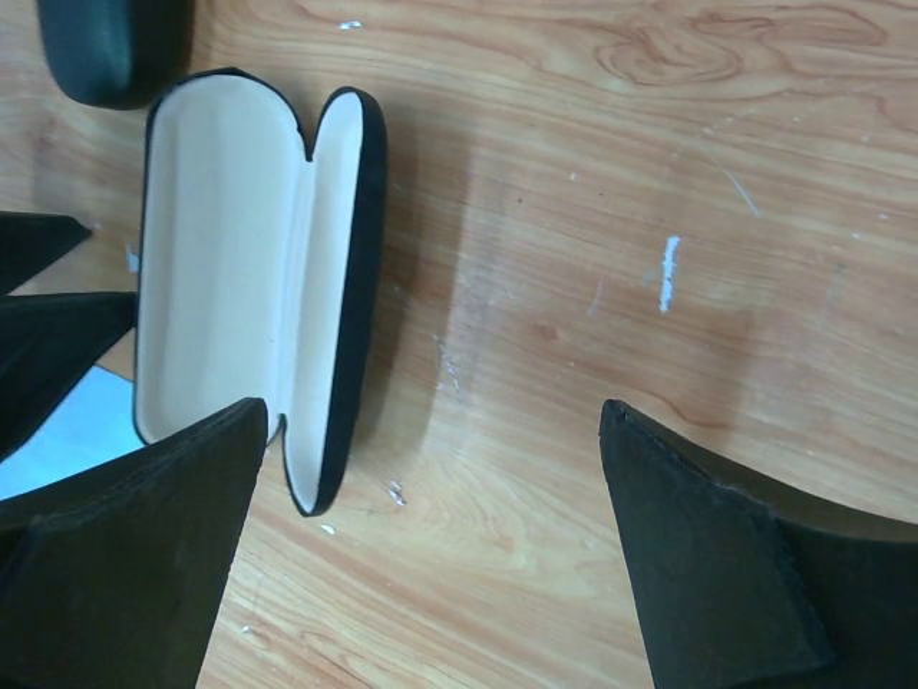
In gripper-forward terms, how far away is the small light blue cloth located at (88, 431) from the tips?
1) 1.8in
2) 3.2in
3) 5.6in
2)
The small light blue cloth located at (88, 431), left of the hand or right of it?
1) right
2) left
2)
